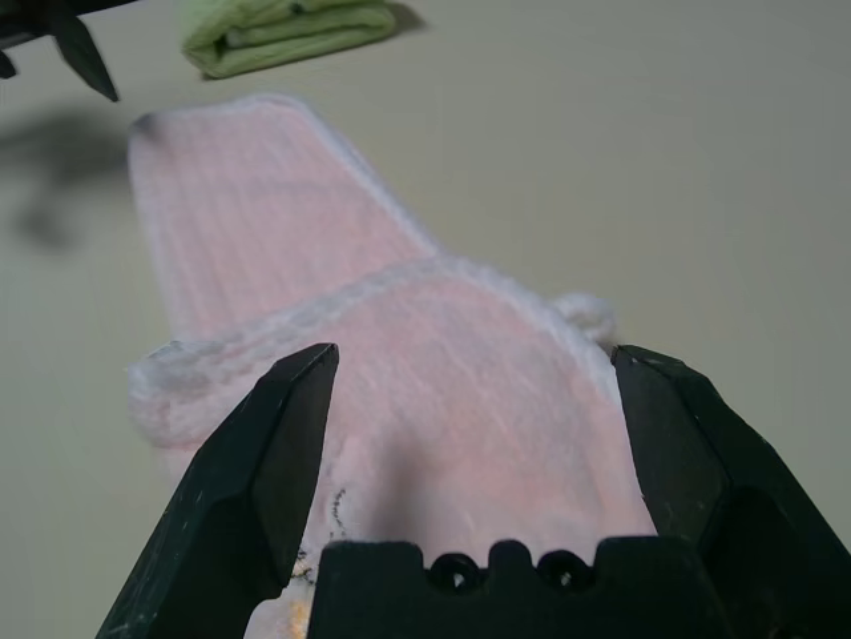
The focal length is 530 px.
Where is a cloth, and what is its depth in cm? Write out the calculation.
Position in the image: (232, 36)
Endpoints: (182, 38), (383, 38)
Span in pixels = 383 - 182 = 201 px
Real span ≈ 15.6 cm
Depth = focal length * real span / span in pixels = 530 * 15.6 / 201 = 41.1 cm
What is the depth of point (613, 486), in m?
0.151
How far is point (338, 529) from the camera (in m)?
0.151
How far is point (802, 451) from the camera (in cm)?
16.8
